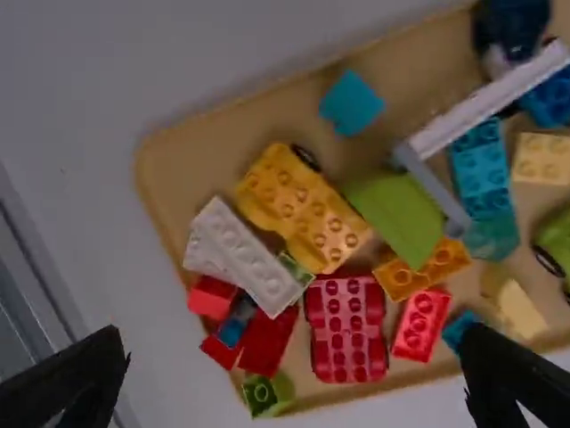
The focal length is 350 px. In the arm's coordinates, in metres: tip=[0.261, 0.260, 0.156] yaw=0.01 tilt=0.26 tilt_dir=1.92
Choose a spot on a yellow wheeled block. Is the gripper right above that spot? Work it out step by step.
Yellow wheeled block: pixel (303, 209)
Spot straight below the gripper: (312, 218)
Error right in the picture ~ -0.007 m
Error up in the picture ~ 0.006 m
Picture right, in the arm's axes = (cos(yaw), sin(yaw)) = (cos(0.01), sin(0.01)) = (1.000, 0.010)
Picture up, in the arm's axes = (-sin(yaw), cos(yaw)) = (-0.010, 1.000)
Move = error right * picture right + error up * picture up = -0.007 * (1.000, 0.010) + 0.006 * (-0.010, 1.000) = (-0.007, 0.006) m
New position = tip + move = (0.261, 0.260) + (-0.007, 0.006) = (0.254, 0.266) m
Distance to move = sqrt((-0.007)**2 + 0.006**2) = 0.009 m
Lined up (within 0.02 m)? 0.009 < 0.02, so yes
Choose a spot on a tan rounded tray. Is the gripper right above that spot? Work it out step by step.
Tan rounded tray: pixel (191, 164)
Spot straight below the gripper: (312, 218)
Error right in the picture ~ -0.095 m
Error up in the picture ~ 0.037 m
Picture right, in the arm's axes = (cos(yaw), sin(yaw)) = (cos(0.01), sin(0.01)) = (1.000, 0.010)
Picture up, in the arm's axes = (-sin(yaw), cos(yaw)) = (-0.010, 1.000)
Move = error right * picture right + error up * picture up = -0.095 * (1.000, 0.010) + 0.037 * (-0.010, 1.000) = (-0.095, 0.036) m
New position = tip + move = (0.261, 0.260) + (-0.095, 0.036) = (0.166, 0.296) m
Distance to move = sqrt((-0.095)**2 + 0.036**2) = 0.102 m
Lined up (within 0.02 m)? 0.102 >= 0.02, so no
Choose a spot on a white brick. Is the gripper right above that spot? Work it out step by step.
White brick: pixel (248, 257)
Spot straight below the gripper: (312, 218)
Error right in the picture ~ -0.048 m
Error up in the picture ~ -0.030 m
Picture right, in the arm's axes = (cos(yaw), sin(yaw)) = (cos(0.01), sin(0.01)) = (1.000, 0.010)
Picture up, in the arm's axes = (-sin(yaw), cos(yaw)) = (-0.010, 1.000)
Move = error right * picture right + error up * picture up = -0.048 * (1.000, 0.010) + (-0.030) * (-0.010, 1.000) = (-0.048, -0.030) m
New position = tip + move = (0.261, 0.260) + (-0.048, -0.030) = (0.213, 0.230) m
Distance to move = sqrt((-0.048)**2 + (-0.030)**2) = 0.057 m
Lined up (within 0.02 m)? 0.057 >= 0.02, so no
